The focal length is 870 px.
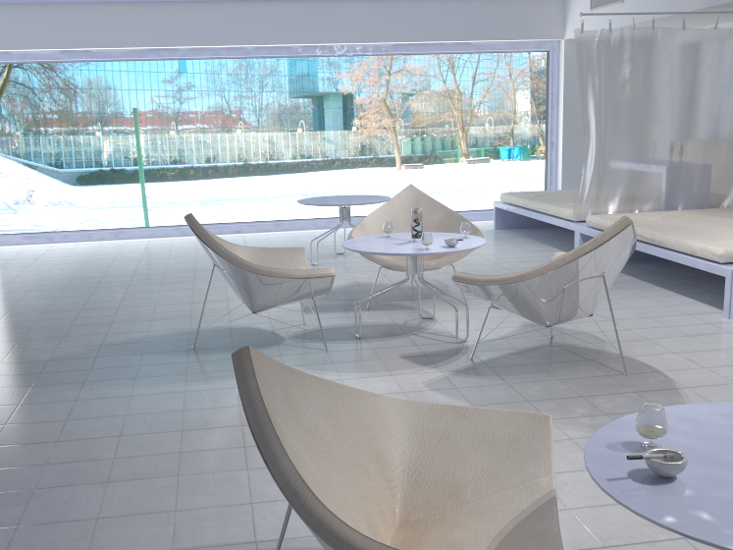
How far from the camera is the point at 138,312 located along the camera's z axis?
5.83 metres

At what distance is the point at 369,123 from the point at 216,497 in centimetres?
894

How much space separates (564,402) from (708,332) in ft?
5.08

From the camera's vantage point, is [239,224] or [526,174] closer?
[239,224]

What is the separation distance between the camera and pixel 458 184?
1177cm

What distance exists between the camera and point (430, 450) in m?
2.26

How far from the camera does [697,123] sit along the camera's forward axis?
7.34 metres

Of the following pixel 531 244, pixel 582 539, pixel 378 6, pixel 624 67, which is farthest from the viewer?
pixel 378 6

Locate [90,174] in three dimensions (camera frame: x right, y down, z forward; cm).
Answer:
(-346, -126, 1090)

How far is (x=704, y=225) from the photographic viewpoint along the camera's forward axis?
630cm

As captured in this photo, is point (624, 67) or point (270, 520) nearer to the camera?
point (270, 520)

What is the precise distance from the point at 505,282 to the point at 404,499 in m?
2.07

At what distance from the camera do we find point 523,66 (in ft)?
38.2

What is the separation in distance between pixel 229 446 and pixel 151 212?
8171 mm

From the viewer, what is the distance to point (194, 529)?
269 cm

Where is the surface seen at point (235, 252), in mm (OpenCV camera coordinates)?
(-778, -131, 5182)

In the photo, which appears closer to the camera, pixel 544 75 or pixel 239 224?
pixel 239 224

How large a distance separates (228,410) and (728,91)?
5441 mm

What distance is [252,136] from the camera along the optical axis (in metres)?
11.2

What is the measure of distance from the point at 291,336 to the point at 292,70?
675 centimetres

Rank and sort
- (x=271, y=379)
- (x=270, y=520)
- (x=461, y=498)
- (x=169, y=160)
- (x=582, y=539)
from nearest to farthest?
(x=271, y=379) < (x=461, y=498) < (x=582, y=539) < (x=270, y=520) < (x=169, y=160)

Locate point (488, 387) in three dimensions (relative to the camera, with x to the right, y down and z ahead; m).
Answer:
(0.56, 0.52, 4.03)

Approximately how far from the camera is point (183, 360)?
4.62 m
